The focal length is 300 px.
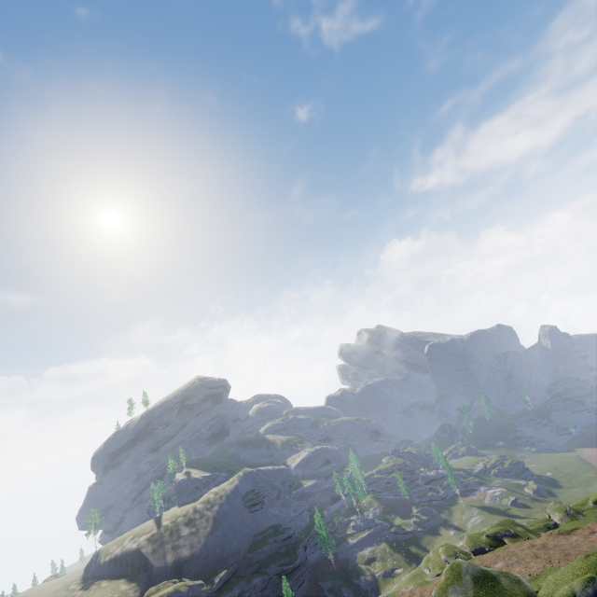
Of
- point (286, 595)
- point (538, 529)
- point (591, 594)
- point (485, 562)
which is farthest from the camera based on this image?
point (286, 595)

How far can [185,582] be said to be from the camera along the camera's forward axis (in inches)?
2731

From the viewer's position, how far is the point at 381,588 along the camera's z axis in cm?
7612

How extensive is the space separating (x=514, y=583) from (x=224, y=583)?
72.7m

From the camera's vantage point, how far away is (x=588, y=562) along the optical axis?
25.0 metres

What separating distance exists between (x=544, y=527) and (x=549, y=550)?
27.2ft

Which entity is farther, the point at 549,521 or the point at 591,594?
the point at 549,521

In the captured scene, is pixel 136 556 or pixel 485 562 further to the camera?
pixel 136 556

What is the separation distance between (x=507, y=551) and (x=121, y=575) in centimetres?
9246

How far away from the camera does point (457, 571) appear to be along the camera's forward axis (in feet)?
100

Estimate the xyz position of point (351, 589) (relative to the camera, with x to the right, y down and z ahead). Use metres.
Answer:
(13.57, 74.83, 76.88)

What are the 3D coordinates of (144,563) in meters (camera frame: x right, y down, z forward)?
(-40.28, 69.24, 77.88)

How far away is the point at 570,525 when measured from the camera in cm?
4650

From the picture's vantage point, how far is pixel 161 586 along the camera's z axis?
2751 inches

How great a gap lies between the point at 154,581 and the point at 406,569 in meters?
64.3

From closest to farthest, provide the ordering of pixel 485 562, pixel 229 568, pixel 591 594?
pixel 591 594
pixel 485 562
pixel 229 568

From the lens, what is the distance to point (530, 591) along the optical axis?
27641 mm

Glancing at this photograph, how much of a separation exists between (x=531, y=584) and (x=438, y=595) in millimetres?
16824

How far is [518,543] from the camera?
43688mm

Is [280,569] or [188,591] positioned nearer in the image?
[188,591]

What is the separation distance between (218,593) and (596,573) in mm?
80230

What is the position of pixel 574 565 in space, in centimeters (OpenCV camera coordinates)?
(2355, 2283, 2550)

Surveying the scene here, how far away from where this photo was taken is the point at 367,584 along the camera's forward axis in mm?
76375
